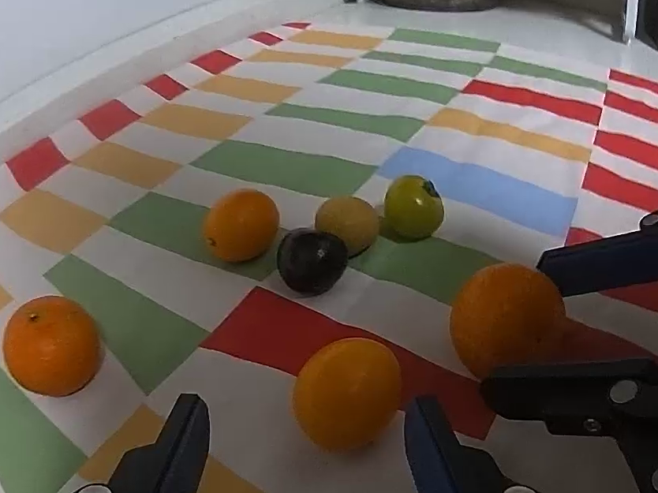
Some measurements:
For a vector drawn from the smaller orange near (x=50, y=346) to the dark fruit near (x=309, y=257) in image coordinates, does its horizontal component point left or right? right
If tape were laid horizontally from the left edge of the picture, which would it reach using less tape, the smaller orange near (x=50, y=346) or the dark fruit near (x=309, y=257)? the smaller orange
